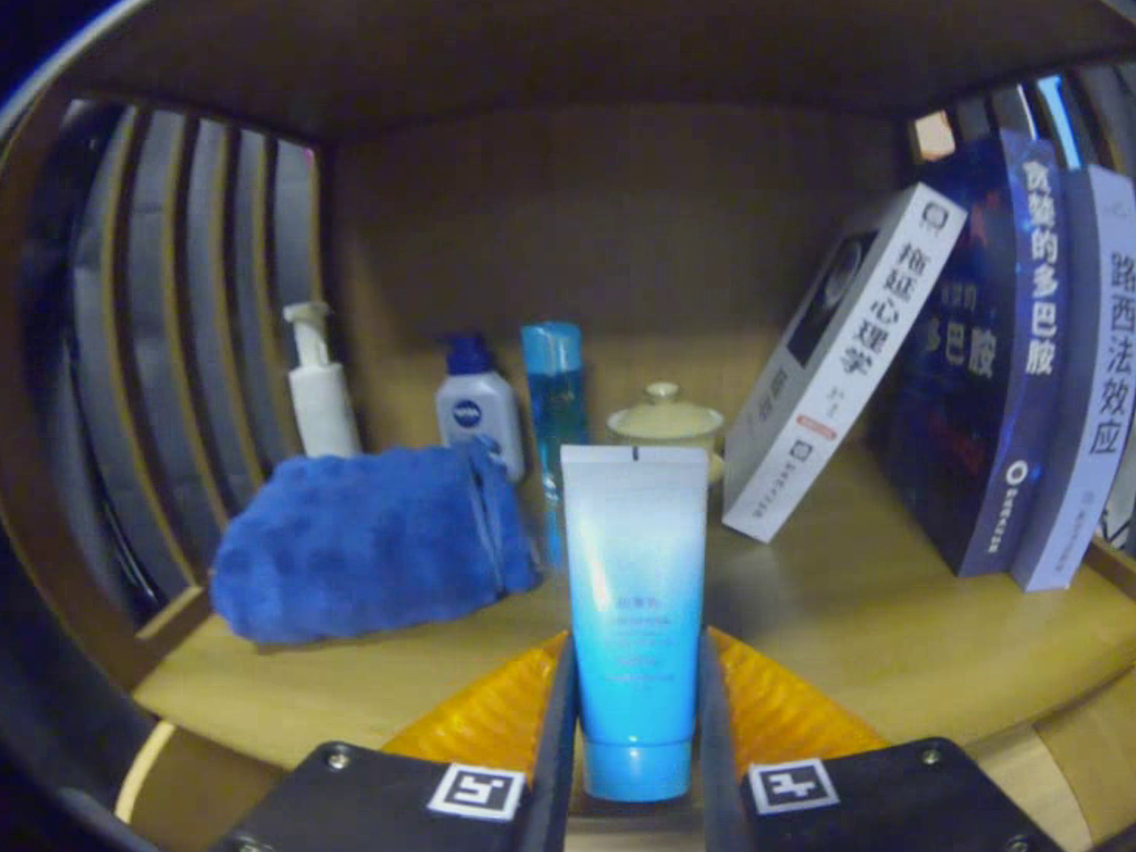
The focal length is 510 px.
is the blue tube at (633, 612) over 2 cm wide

yes

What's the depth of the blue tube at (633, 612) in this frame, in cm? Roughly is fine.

That's 12 cm.

